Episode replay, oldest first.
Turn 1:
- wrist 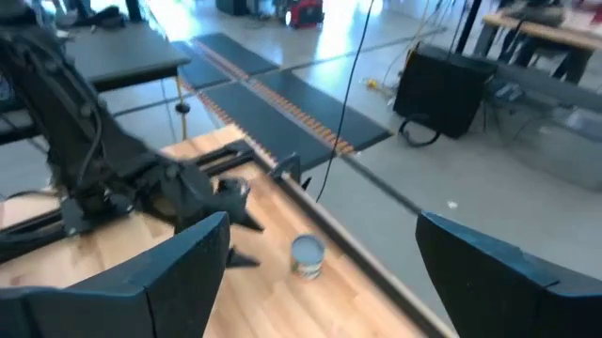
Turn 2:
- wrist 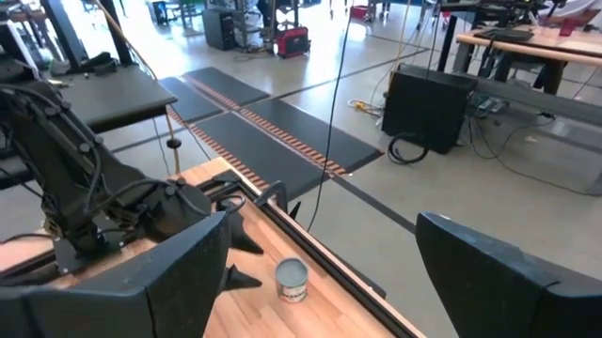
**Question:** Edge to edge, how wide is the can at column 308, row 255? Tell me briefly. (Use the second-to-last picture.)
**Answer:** To grasp the can at column 308, row 255, the gripper must open about 6.0 centimeters.

